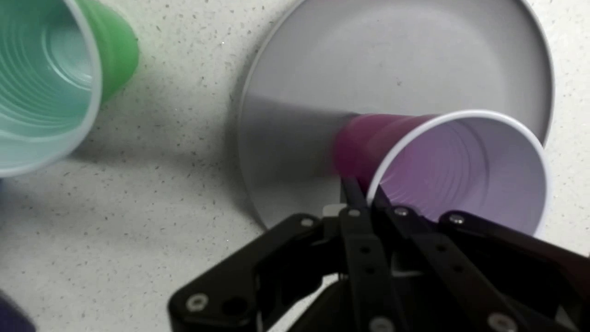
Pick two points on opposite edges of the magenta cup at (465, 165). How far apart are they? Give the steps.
Actual size ≈ 13.4 cm
Edges: (333, 146), (548, 178)
Size in the image = √((548 − 333)² + (178 − 146)²) = 217 px
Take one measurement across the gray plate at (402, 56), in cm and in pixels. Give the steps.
Actual size ≈ 25.0 cm
Edges: (238, 131), (542, 32)
Size in the image = √((542 − 238)² + (131 − 32)²) = 320 px
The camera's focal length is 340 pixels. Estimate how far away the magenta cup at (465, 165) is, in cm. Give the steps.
Depth = focal length × actual size / size in the image = 340 × 13.4 / 217 = 21.0 cm
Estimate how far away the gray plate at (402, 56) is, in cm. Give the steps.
Depth = focal length × actual size / size in the image = 340 × 25.0 / 320 = 26.6 cm
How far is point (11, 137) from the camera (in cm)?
15.3
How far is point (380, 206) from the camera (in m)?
0.138
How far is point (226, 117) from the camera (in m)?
0.257
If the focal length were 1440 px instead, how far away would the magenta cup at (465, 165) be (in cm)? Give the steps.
Depth = focal length × actual size / size in the image = 1440 × 13.4 / 217 = 88.9 cm
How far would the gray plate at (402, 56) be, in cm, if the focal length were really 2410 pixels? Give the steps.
Depth = focal length × actual size / size in the image = 2410 × 25.0 / 320 = 188.3 cm
